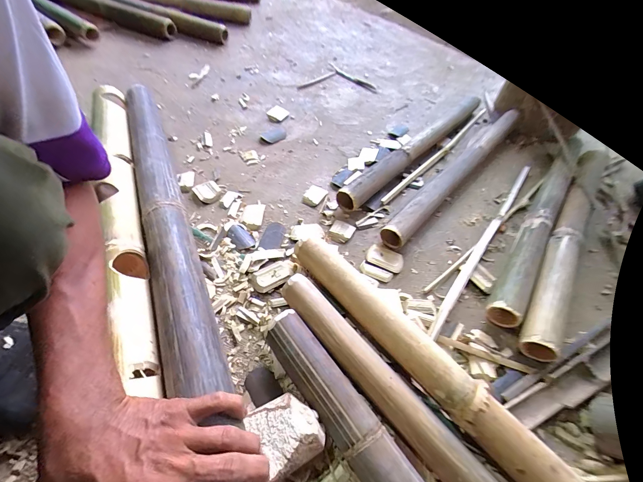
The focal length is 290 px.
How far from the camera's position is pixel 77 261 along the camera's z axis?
26.5cm

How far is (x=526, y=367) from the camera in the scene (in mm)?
433

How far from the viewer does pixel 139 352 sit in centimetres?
32.0

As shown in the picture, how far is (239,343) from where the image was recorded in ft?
1.410

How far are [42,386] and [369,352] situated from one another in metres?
0.327

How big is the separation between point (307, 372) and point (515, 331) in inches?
13.93

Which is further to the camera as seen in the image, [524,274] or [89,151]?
[524,274]

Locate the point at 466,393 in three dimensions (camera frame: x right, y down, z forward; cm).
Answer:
(17.4, 18.4, 34.8)

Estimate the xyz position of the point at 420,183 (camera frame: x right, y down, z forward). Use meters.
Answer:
(0.230, -0.135, 0.677)

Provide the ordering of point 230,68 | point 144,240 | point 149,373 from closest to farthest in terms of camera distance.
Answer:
point 149,373 → point 144,240 → point 230,68

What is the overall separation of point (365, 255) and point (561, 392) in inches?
13.50

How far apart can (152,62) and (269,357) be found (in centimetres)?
98.9

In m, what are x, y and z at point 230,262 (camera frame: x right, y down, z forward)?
(-0.160, 0.039, 0.504)

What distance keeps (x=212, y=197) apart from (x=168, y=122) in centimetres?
30.6

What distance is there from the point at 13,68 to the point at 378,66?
105.7 cm

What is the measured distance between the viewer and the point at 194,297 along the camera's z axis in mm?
362

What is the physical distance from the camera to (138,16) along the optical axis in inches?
38.51

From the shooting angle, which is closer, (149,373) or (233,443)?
(233,443)

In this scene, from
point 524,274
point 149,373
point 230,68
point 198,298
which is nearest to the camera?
point 149,373

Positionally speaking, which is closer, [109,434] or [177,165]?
[109,434]

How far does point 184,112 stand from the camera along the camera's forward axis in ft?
2.539

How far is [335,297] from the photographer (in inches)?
17.41

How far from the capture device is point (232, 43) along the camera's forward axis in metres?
1.026
